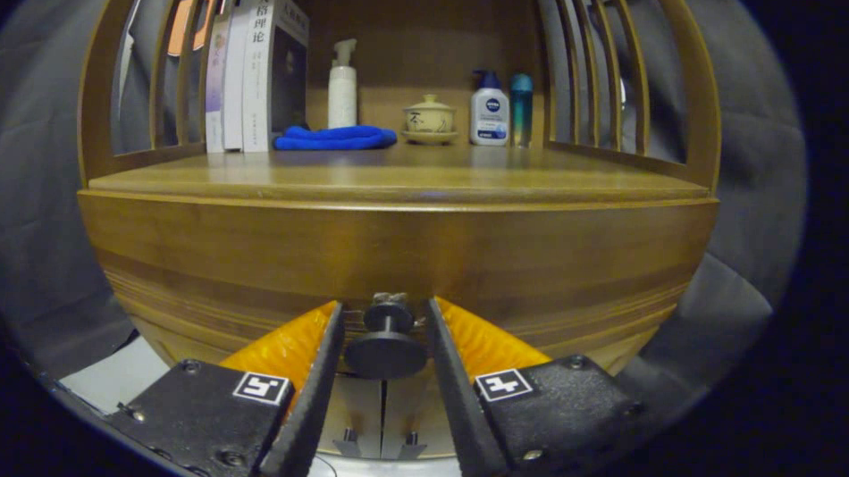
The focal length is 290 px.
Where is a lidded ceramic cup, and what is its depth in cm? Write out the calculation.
Position in the image: (429, 118)
Endpoints: (404, 119), (454, 119)
Size in the image = 454 - 404 = 50 px
True size: about 8.6 cm
Depth = focal length * true size / size in the image = 290 * 8.6 / 50 = 49.9 cm
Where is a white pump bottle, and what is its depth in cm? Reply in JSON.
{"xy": [342, 87], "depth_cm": 46.6}
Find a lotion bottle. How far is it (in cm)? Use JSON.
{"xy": [491, 112], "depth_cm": 47.2}
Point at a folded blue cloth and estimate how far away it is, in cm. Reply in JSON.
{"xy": [334, 138], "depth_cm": 40.8}
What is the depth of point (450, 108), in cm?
46.4
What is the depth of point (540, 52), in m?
0.44
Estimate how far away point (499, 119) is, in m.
0.47
